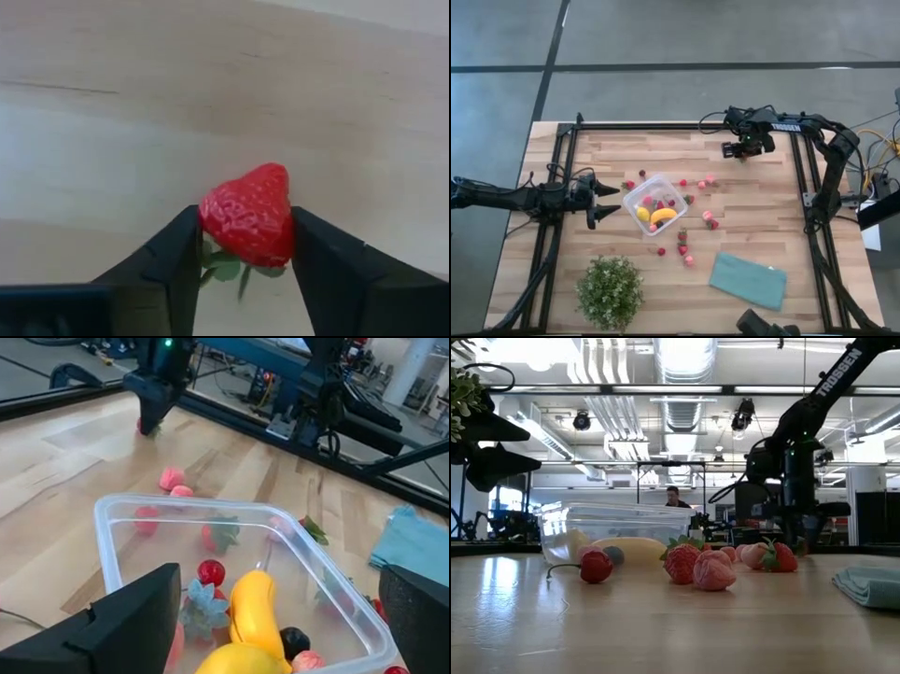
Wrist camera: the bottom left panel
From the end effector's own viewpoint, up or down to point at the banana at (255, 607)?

down

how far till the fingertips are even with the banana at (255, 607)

approximately 0.122m

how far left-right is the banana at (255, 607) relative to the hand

0.006m to the left

